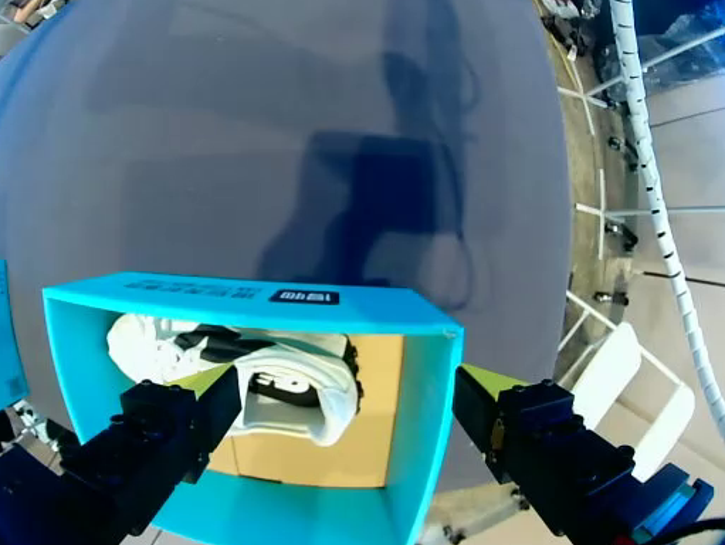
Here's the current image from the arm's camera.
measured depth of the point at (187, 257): 305 millimetres.
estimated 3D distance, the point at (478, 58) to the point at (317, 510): 634 millimetres.
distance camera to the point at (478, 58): 306 millimetres.
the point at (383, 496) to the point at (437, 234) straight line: 362 millimetres.
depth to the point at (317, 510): 300 millimetres.
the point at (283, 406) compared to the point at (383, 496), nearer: The point at (283, 406).
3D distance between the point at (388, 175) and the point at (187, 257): 247 millimetres.
